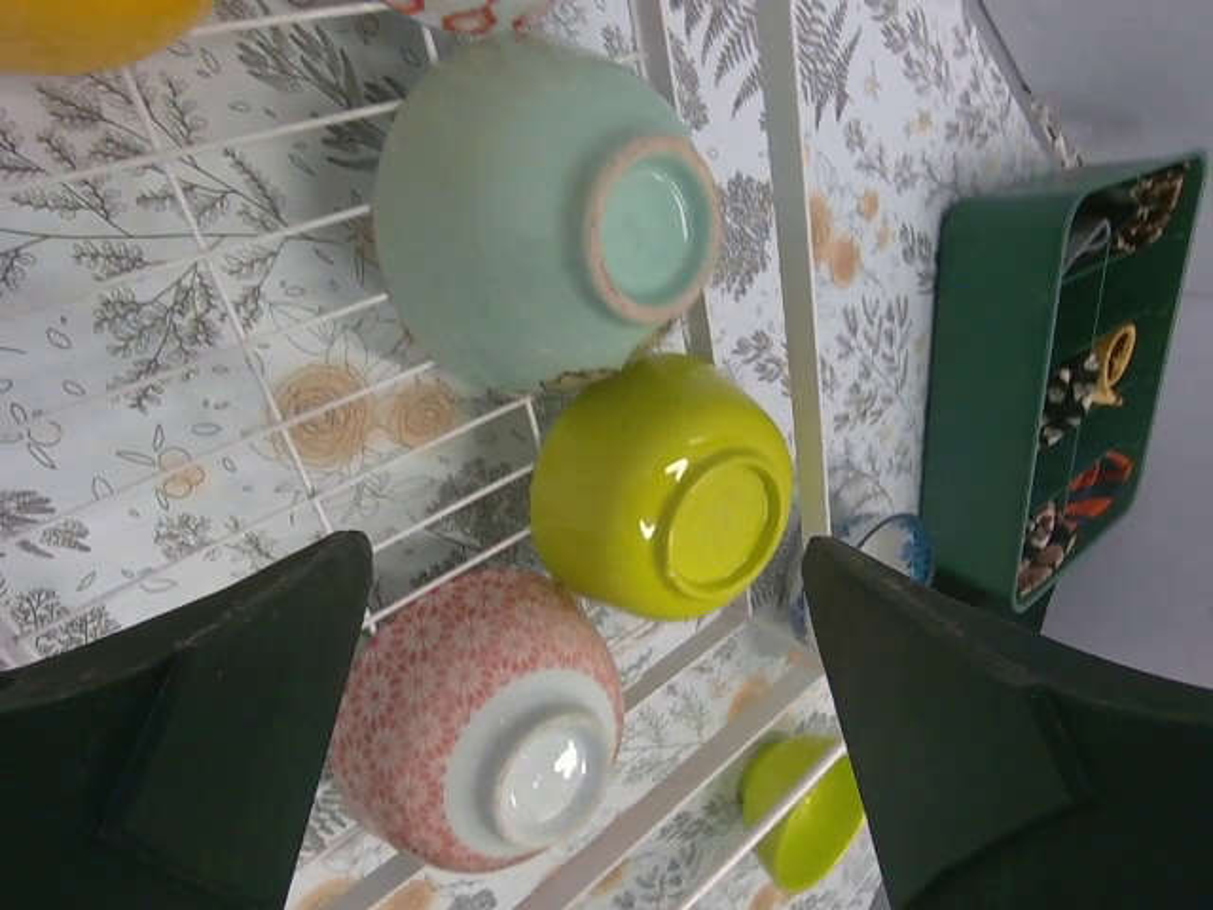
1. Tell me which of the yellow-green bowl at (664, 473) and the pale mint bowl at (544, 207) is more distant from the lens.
Comparing the pale mint bowl at (544, 207) and the yellow-green bowl at (664, 473), the more distant object is the yellow-green bowl.
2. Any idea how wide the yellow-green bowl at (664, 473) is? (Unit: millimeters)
The yellow-green bowl at (664, 473) is roughly 98 mm across.
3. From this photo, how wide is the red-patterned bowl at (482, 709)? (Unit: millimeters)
To grasp the red-patterned bowl at (482, 709), the gripper must open about 106 mm.
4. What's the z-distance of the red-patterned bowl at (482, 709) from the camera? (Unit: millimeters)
The range from the camera to the red-patterned bowl at (482, 709) is 243 mm.
